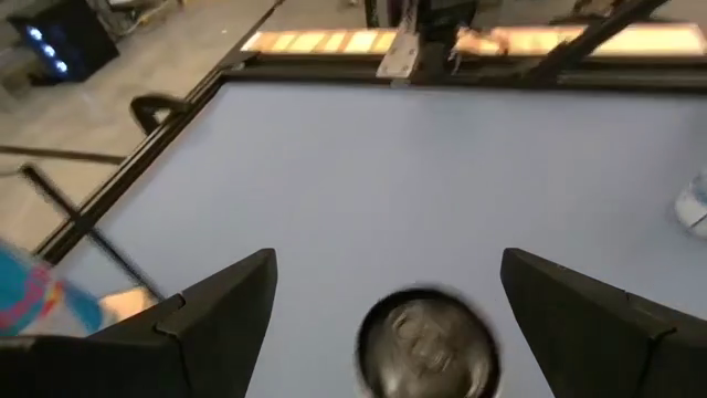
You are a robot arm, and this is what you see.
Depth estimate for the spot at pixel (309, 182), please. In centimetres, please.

45.1 cm

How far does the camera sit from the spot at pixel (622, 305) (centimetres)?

6.8 cm

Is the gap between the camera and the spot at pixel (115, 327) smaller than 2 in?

no

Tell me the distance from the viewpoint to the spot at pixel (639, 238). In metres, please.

0.345 m

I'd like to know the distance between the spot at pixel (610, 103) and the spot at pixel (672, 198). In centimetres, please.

18.2 cm

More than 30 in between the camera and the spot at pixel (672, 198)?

no

